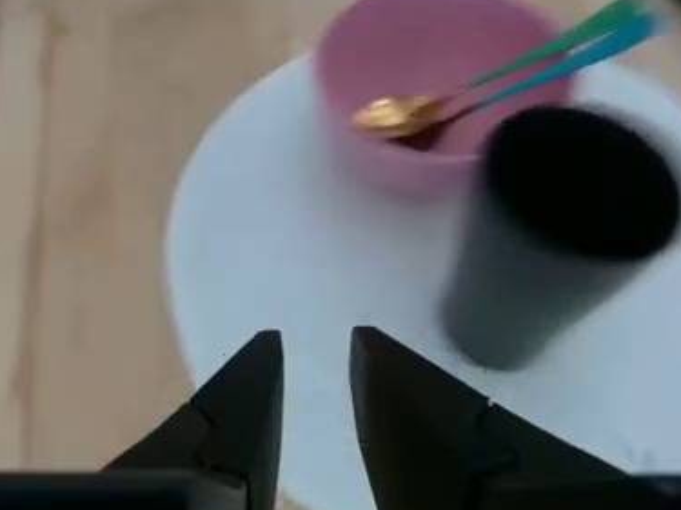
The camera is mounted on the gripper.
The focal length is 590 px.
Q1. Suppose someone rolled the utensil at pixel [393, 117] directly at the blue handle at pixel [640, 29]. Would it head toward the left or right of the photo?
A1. right

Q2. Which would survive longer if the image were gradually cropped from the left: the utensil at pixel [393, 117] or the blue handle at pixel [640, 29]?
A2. the blue handle

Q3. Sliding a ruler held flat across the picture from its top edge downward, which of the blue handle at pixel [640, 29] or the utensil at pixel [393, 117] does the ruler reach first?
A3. the blue handle

